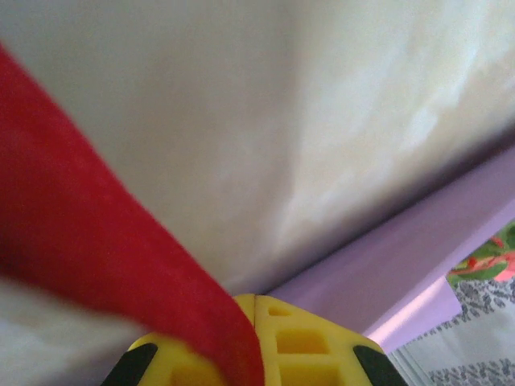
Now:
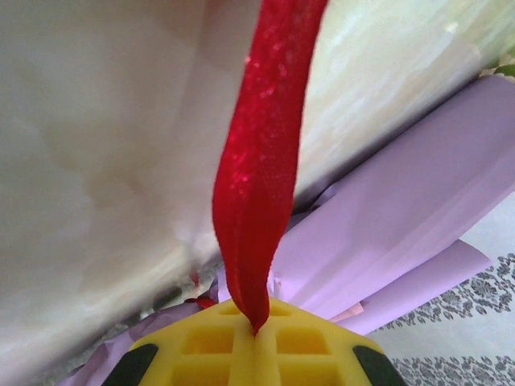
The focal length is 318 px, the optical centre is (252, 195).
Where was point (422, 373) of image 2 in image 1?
out of view
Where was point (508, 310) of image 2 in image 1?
out of view
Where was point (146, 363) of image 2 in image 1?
on the gripper
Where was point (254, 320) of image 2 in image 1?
on the gripper
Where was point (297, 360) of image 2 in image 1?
on the gripper
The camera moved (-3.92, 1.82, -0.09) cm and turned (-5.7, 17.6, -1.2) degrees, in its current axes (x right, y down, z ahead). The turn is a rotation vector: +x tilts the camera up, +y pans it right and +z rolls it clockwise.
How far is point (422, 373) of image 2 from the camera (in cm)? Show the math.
Match in image 1: out of view, so can't triangulate
Depth: about 60.5 cm
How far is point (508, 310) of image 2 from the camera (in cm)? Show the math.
Match in image 1: out of view, so can't triangulate
Depth: about 40.5 cm
